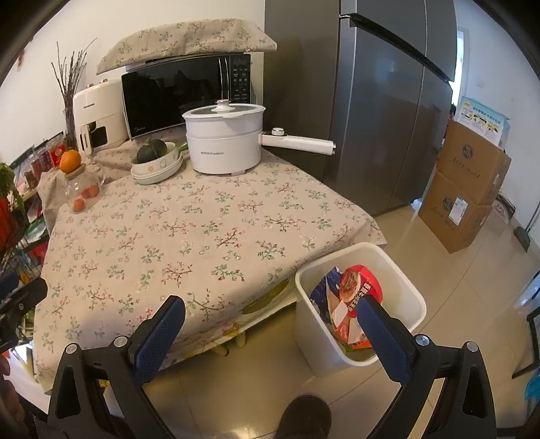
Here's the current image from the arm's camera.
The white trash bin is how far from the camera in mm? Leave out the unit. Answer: 371
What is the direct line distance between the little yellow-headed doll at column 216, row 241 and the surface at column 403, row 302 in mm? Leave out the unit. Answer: not in view
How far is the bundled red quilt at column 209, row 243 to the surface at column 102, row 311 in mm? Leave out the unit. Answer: not in frame
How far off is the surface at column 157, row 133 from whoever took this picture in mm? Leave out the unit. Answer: 591
